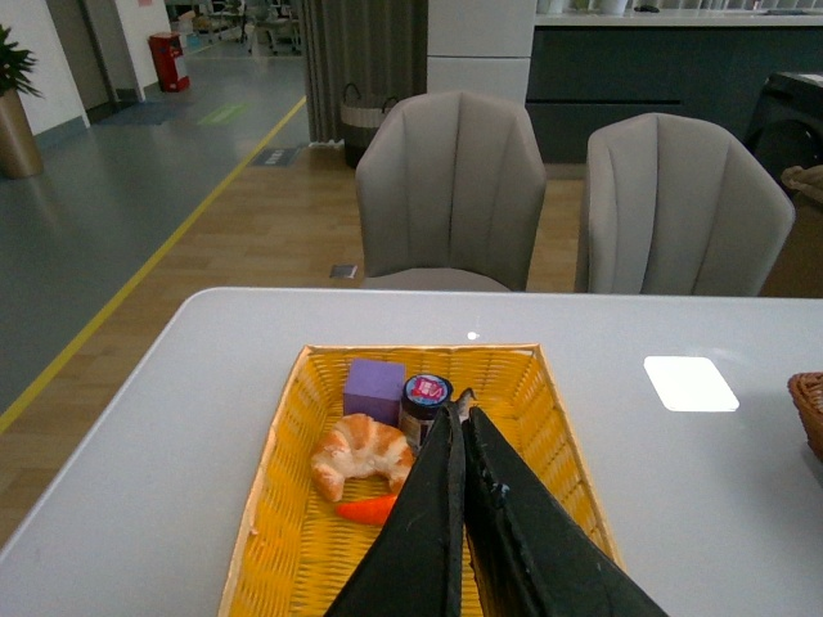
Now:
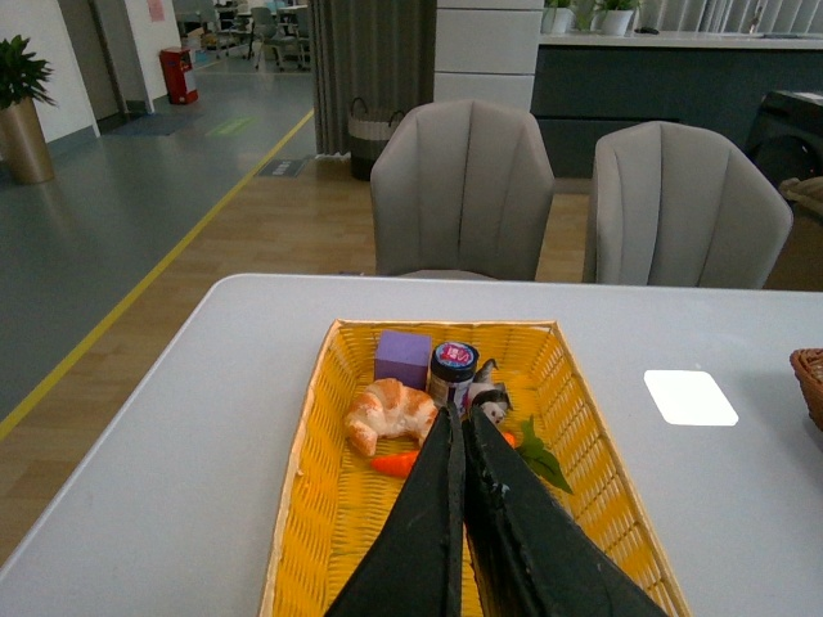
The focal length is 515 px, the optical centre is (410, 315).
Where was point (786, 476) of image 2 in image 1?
[782, 515]
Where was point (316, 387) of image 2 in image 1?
[279, 426]
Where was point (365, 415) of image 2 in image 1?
[331, 458]
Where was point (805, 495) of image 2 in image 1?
[802, 538]
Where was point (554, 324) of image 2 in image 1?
[537, 347]
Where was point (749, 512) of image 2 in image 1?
[741, 559]
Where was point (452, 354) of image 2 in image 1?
[423, 389]
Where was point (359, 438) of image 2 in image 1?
[324, 483]
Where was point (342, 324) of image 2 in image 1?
[312, 350]
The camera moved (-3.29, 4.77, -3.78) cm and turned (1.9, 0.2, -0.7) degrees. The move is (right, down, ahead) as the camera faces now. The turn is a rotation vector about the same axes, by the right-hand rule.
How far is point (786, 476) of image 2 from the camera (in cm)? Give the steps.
Match in image 1: (782, 515)
Lens distortion: small
Without the rotation = (782, 515) rotated by (-1.9, -0.2, 0.7) degrees = (782, 539)
Disparity in y = 539 − 476 = 63 px
Pixels from centre = 539 − 315 = 224 px
Depth = (focal length × move down − pixels from centre × move ahead) / disparity = (515 × 4.77 − 224 × (-3.78)) / 63 = (2456.55 − (-846.72)) / 63 = 3303.27 / 63 = 52.4 cm
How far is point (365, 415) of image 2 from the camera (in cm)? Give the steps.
Match in image 1: (331, 458)
Lens distortion: small
Without the rotation = (331, 458) rotated by (-1.9, -0.2, 0.7) degrees = (327, 476)
Disparity in y = 476 − 415 = 61 px
Pixels from centre = 476 − 315 = 161 px
Depth = (focal length × move down − pixels from centre × move ahead) / disparity = (515 × 4.77 − 161 × (-3.78)) / 61 = (2456.55 − (-608.58)) / 61 = 3065.13 / 61 = 50.2 cm
